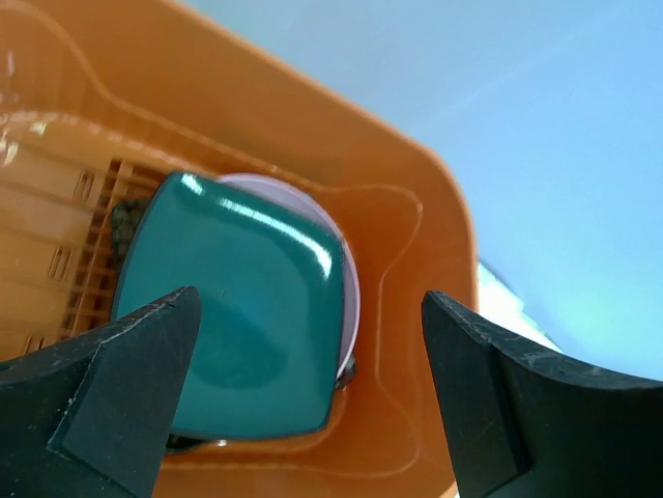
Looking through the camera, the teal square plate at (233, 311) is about 30.1 centimetres away.
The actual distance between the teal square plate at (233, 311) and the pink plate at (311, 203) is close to 13.2 centimetres.
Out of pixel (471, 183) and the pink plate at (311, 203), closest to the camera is the pink plate at (311, 203).
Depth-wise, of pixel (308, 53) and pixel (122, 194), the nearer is pixel (122, 194).
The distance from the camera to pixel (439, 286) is 35.8 centimetres.
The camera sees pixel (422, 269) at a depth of 37.6 centimetres.
